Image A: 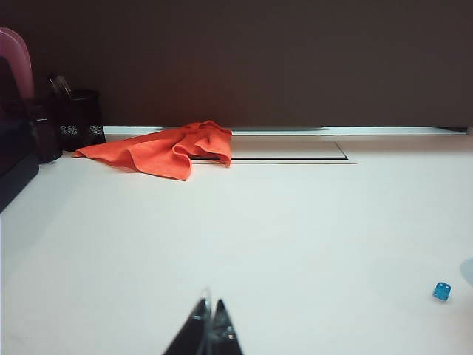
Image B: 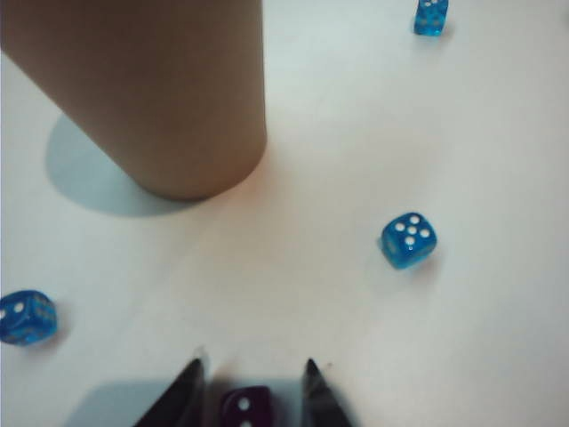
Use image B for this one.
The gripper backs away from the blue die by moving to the right.
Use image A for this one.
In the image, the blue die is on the right.
